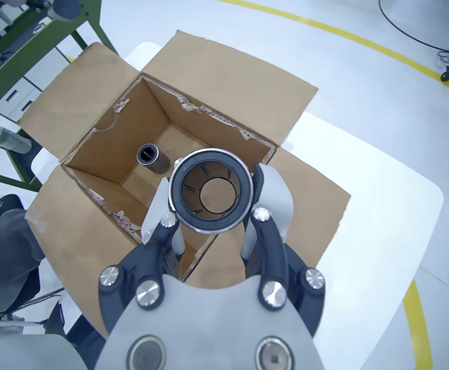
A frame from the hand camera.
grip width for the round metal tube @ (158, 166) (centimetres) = 5
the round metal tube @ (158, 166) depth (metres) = 0.38
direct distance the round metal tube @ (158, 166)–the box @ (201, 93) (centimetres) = 19
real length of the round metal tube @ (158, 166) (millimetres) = 79
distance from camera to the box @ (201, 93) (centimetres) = 28
